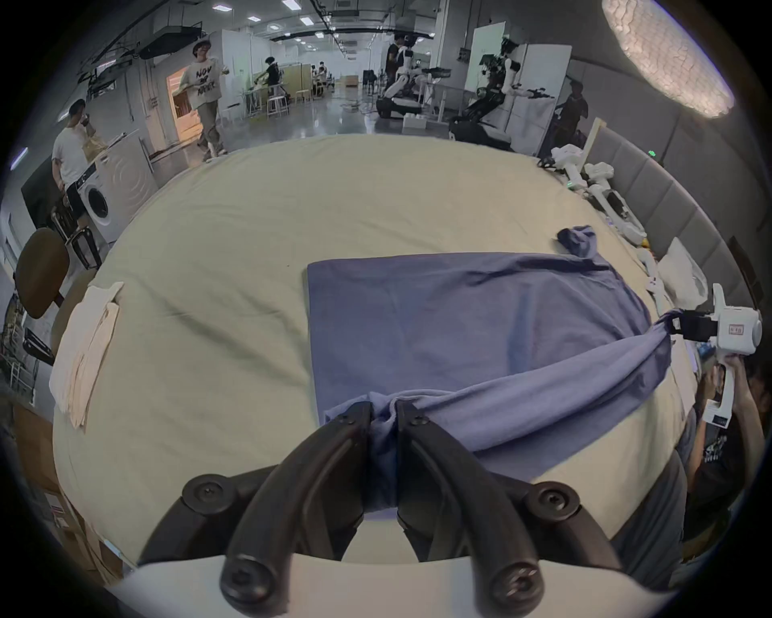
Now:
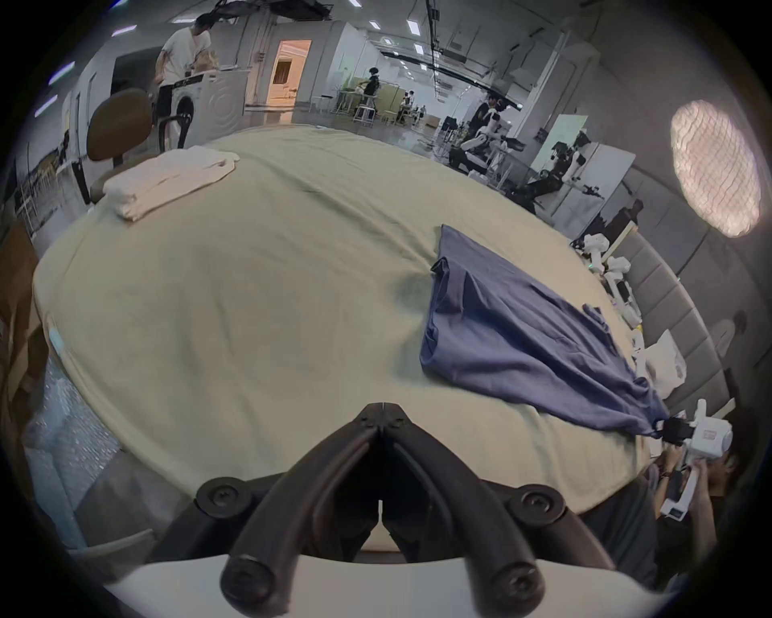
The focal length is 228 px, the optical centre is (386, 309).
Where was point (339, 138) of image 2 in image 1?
[223, 169]
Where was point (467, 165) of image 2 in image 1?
[399, 111]
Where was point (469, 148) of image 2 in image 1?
[394, 93]
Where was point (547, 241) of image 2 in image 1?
[511, 180]
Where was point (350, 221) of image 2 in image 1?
[216, 351]
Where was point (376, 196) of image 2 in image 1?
[247, 267]
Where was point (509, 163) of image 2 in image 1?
[441, 92]
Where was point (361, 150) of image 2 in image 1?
[245, 175]
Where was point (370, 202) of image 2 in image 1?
[240, 287]
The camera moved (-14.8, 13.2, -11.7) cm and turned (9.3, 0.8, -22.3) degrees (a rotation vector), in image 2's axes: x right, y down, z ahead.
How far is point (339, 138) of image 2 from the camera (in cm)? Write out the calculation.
In image 1: (223, 169)
Lens distortion: too large to triangulate
Depth ≈ 69.0 cm
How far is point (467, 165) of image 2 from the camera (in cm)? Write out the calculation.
In image 1: (399, 111)
Lens distortion: too large to triangulate
Depth ≈ 314.2 cm
